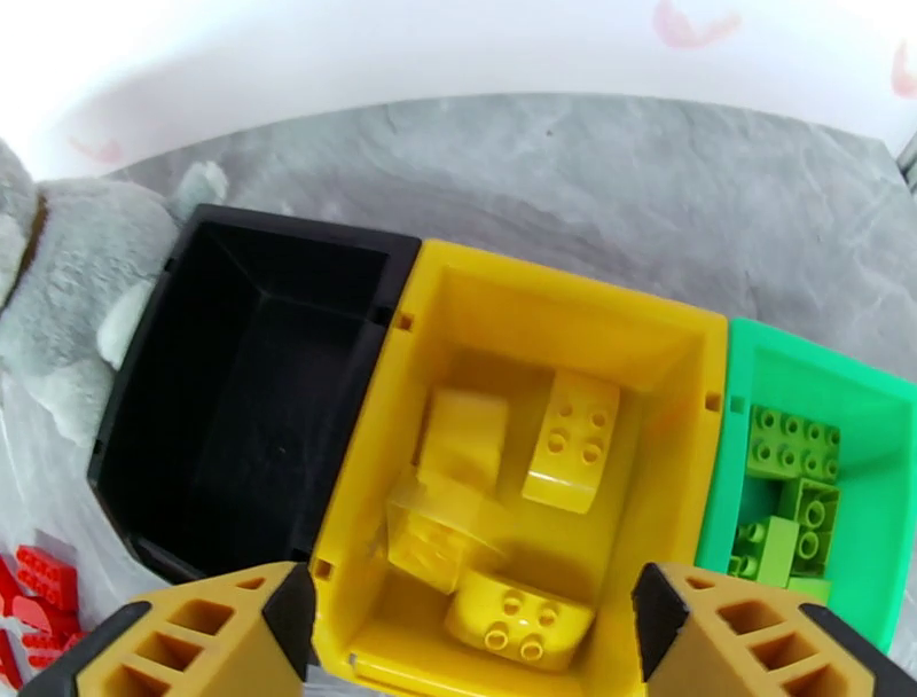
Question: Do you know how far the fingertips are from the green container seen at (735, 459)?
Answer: 10 cm

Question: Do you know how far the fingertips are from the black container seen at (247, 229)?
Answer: 17 cm

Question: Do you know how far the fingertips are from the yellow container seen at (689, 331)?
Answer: 12 cm

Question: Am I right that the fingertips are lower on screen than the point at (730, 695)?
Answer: no

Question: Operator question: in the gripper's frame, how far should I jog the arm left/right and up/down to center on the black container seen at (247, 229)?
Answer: 10 cm left; 5 cm up

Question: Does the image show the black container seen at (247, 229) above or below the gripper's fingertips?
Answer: above

